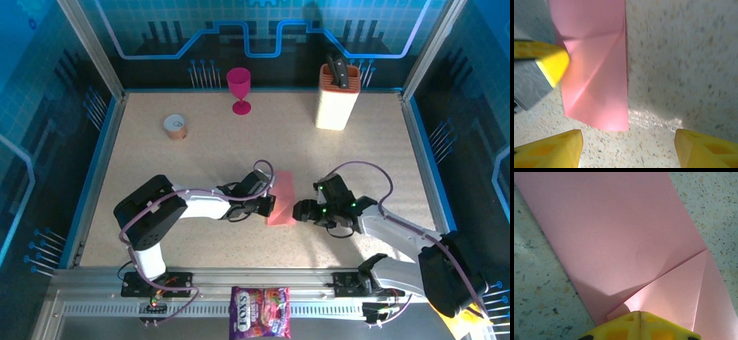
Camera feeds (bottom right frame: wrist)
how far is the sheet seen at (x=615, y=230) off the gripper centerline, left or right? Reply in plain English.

1.6 centimeters to the left or so.

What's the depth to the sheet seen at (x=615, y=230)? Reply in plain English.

9.7 centimeters.

